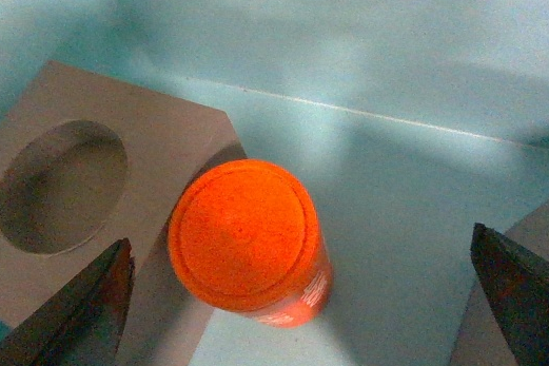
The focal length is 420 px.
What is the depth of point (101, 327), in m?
0.085
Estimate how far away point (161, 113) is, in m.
0.161
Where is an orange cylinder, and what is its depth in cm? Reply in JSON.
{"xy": [248, 245], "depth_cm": 12.4}
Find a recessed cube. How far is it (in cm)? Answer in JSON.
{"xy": [60, 197], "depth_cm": 15.7}
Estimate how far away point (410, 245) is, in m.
0.204
